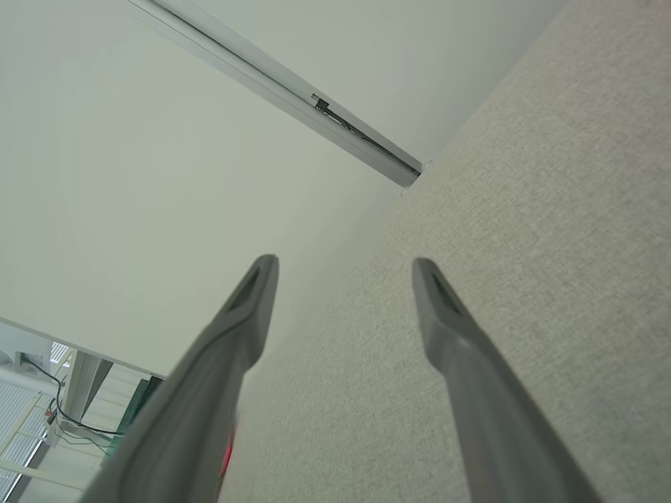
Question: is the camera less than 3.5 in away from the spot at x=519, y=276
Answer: no

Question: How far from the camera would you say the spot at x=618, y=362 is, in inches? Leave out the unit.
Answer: 5.3

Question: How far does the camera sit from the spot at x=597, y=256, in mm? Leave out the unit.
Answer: 162

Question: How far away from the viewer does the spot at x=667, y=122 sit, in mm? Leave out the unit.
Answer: 160

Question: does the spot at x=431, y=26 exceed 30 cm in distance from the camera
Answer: yes

